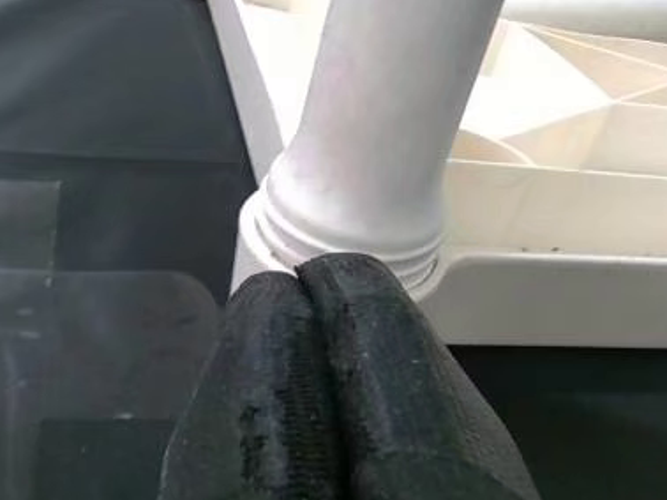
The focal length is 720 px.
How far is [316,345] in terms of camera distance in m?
0.07

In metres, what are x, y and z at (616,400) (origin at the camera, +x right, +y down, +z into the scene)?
(0.088, 0.047, 0.231)

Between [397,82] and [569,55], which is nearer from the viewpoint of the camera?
[397,82]

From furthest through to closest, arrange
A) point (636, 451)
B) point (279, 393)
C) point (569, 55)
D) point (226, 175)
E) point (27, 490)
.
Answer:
point (569, 55) → point (226, 175) → point (636, 451) → point (27, 490) → point (279, 393)

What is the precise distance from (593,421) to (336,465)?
17.9 cm

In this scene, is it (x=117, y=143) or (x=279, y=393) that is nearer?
(x=279, y=393)

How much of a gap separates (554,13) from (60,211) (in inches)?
12.72

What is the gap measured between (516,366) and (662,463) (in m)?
0.05

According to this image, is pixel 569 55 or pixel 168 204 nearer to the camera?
pixel 168 204

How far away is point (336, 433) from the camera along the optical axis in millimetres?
65

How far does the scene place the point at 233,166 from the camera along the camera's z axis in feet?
0.95

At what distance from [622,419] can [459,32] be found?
0.438 ft

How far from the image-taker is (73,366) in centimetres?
19.1

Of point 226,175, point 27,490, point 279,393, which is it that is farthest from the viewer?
point 226,175

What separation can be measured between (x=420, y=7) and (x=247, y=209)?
79 millimetres

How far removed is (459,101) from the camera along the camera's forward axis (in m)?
0.17

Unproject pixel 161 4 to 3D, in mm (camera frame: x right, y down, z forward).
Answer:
(-104, -150, 413)

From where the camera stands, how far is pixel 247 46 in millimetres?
288

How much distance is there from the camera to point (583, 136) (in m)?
0.28

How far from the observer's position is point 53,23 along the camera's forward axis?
367 millimetres

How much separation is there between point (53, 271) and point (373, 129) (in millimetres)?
116

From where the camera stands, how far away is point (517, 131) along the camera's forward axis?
0.839ft

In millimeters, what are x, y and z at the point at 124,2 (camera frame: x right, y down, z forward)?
(-125, -149, 405)
